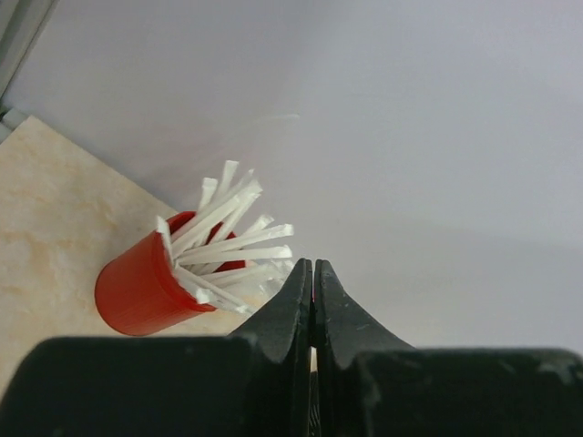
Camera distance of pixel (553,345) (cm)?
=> 78.8 centimeters
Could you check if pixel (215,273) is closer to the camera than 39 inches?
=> yes
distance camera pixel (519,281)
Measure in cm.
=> 64.1 centimeters
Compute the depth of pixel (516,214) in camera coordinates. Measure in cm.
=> 53.0 centimeters
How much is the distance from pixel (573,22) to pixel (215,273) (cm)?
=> 43.1 centimeters
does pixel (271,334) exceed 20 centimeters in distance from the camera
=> no
